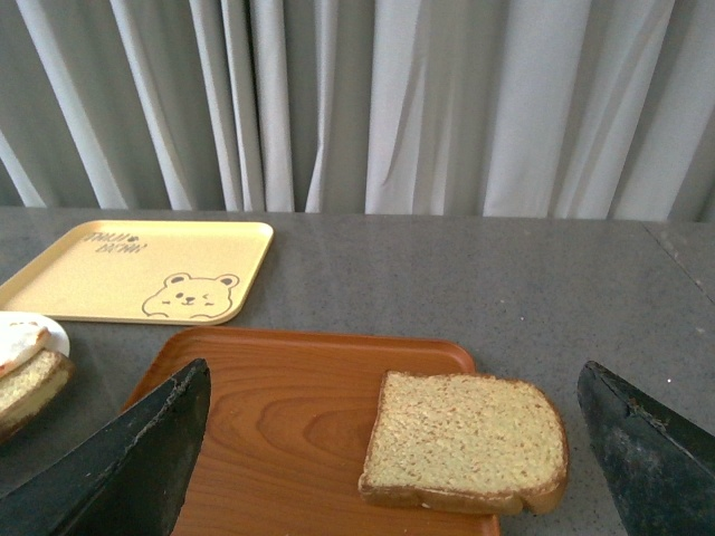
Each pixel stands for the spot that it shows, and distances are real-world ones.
The Euclidean distance from the spot at pixel (238,356) to the spot at pixel (220,192) measures thirty-eight centimetres.
The spot at pixel (220,192) appears at a camera distance of seventy-three centimetres.
The actual distance between the spot at pixel (261,493) and the spot at pixel (689,288) is close to fifty-three centimetres.
Going straight from the spot at pixel (668,384) to the spot at pixel (608,236) covers twenty-nine centimetres.
Seen from the camera, the spot at pixel (668,384) lies at a depth of forty centimetres.
From the look of it, the spot at pixel (261,493) is thirty-two centimetres from the camera.
The distance from the camera to the spot at pixel (608,236) is sixty-four centimetres.
Relative to the camera, the spot at pixel (689,288) sits at a depth of fifty-three centimetres.
